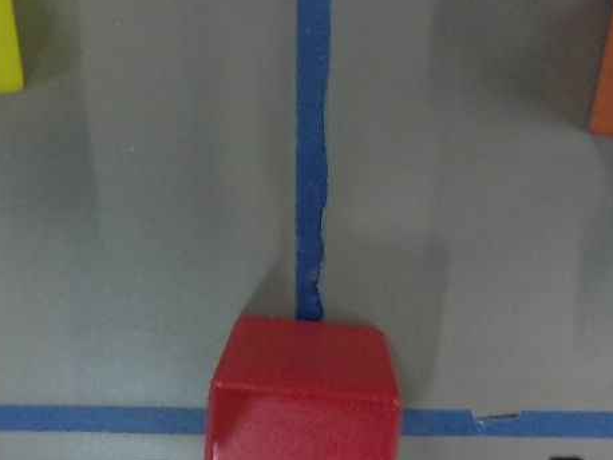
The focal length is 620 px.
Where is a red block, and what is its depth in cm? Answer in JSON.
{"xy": [303, 416], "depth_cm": 15.5}
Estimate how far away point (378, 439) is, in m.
0.156
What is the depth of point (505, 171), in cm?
18.8
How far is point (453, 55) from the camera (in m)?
0.180
